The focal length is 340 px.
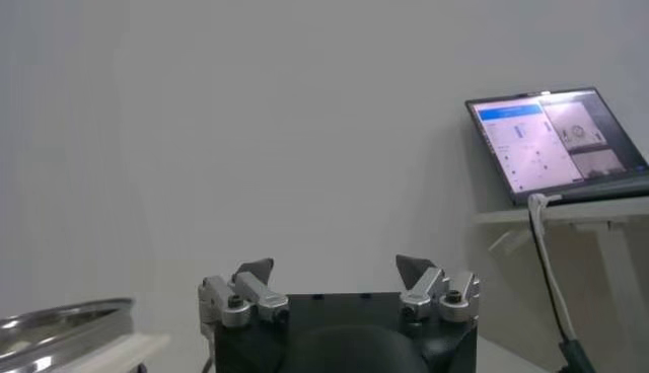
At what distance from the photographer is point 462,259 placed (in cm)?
69.7

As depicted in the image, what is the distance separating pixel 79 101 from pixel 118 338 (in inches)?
19.94

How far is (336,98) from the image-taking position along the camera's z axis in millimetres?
687

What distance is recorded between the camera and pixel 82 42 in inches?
24.14

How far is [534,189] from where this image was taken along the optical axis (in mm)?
640

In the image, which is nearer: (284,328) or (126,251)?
(284,328)

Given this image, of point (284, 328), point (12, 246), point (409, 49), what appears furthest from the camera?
point (409, 49)

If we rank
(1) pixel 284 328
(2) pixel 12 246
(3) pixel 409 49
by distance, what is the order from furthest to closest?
1. (3) pixel 409 49
2. (2) pixel 12 246
3. (1) pixel 284 328

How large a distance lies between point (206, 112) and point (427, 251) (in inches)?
20.31

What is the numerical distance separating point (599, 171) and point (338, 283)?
57.7 centimetres

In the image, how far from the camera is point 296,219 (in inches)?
25.51

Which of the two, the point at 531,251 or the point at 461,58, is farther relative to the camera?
the point at 461,58

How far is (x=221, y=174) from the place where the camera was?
24.89 inches

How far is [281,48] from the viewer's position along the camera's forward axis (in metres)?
0.679

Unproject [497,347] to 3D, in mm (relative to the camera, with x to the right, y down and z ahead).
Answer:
(278, 257, 548)

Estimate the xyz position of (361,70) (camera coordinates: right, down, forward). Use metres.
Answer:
(0.070, -0.252, 0.705)

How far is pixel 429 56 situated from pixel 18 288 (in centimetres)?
89.7

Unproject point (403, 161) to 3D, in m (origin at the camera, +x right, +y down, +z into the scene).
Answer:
(0.155, -0.060, 0.699)

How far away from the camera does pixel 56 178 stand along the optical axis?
586 millimetres

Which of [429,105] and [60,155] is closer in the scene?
[60,155]

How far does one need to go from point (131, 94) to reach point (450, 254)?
2.283 ft

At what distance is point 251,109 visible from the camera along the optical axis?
0.654 meters

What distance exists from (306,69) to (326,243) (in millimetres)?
353
